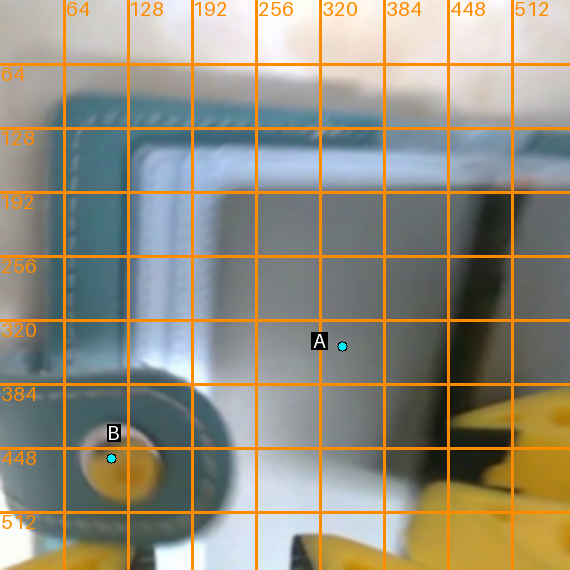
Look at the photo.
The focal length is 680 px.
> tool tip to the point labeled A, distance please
59 mm.
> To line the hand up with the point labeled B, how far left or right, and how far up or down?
Left by 14 mm; up by 21 mm.
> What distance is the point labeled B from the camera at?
81 mm.
